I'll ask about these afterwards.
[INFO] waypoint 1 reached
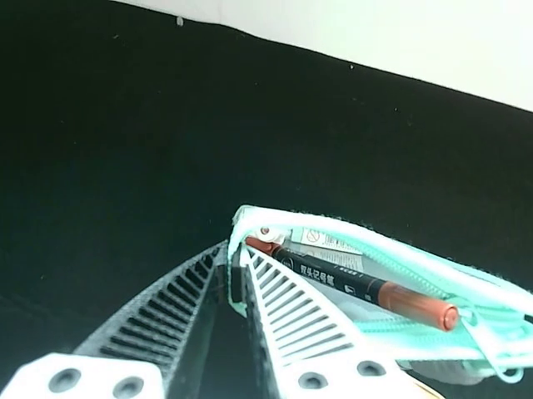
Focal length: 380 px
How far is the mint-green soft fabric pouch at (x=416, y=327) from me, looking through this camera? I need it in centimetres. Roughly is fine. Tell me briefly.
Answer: Depth: 15cm.
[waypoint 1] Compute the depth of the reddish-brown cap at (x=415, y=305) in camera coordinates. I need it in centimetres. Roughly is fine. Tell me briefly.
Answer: 14cm, roughly.
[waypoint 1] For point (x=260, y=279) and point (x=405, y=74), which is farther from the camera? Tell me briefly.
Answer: point (x=405, y=74)
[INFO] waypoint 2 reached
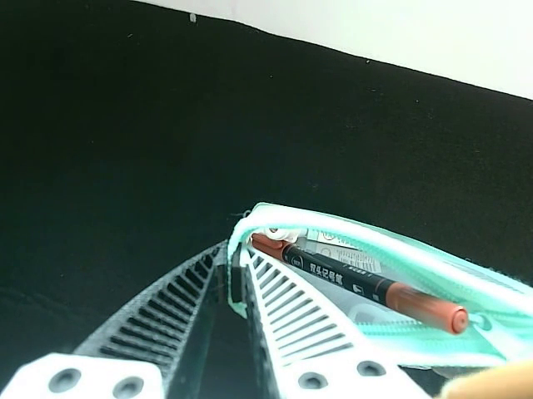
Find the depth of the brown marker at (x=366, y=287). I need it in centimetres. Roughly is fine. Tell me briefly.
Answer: I'd say 16cm.
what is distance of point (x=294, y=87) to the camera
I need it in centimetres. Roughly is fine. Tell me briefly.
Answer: That's 29cm.
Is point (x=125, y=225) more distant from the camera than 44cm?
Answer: No.
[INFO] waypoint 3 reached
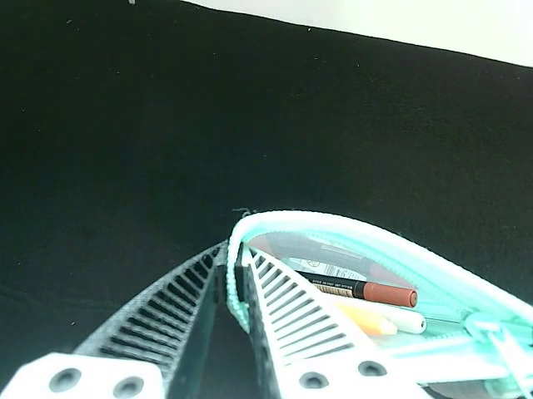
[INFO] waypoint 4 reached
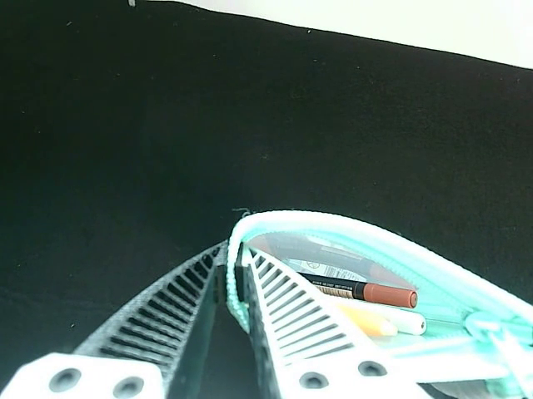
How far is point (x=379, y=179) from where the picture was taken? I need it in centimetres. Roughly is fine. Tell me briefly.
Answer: I'd say 31cm.
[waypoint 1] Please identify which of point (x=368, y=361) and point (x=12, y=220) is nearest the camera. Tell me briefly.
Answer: Point (x=368, y=361) is nearer the lens.
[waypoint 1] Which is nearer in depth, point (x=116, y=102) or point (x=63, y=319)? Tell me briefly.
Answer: The nearer one is point (x=63, y=319).
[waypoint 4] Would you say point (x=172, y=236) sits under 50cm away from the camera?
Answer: Yes.
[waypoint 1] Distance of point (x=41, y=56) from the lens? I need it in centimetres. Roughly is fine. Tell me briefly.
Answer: 31cm from the camera.
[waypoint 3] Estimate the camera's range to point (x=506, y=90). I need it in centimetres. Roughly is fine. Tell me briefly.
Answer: I'd estimate 34cm.
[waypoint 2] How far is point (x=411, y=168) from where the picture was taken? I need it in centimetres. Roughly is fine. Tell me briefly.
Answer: Around 29cm.
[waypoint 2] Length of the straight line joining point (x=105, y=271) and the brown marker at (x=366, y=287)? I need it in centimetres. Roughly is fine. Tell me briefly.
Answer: Around 18cm, point to point.
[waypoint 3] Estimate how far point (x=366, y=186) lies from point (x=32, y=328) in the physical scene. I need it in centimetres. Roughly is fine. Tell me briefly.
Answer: ~27cm
